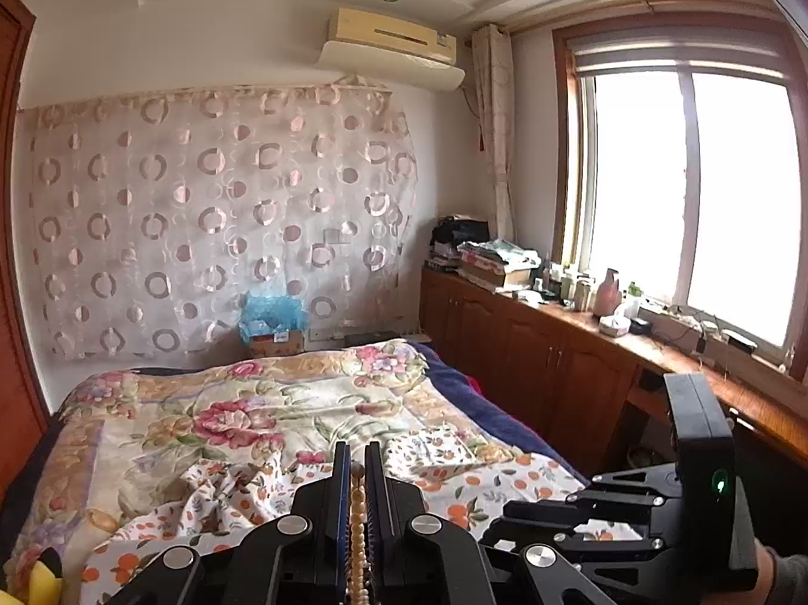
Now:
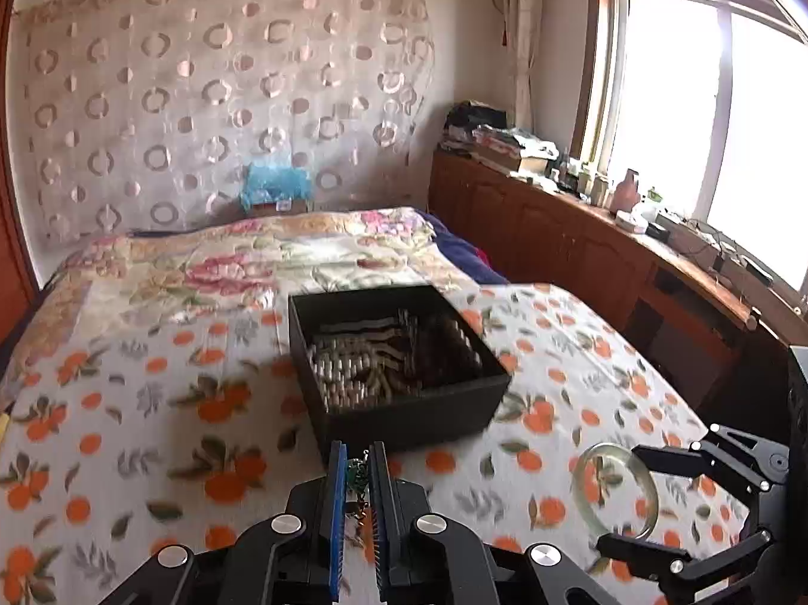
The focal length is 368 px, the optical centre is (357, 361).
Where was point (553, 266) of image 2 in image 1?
[543, 376]
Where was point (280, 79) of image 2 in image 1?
[272, 207]
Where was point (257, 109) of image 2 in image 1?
[251, 237]
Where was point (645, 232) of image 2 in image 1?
[629, 331]
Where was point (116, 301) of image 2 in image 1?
[129, 446]
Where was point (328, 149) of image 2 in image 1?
[321, 276]
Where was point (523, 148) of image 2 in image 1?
[506, 264]
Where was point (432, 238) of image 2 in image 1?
[424, 371]
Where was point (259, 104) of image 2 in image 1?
[253, 232]
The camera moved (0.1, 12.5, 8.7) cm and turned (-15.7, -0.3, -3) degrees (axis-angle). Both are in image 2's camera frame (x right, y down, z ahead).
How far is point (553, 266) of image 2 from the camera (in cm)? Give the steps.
Same point in image 1: (543, 376)
Lens distortion: too large to triangulate
Depth by eye ~ 141.3 cm
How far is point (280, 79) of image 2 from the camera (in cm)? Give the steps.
Same point in image 1: (272, 207)
Lens distortion: too large to triangulate
Depth by eye ~ 145.6 cm
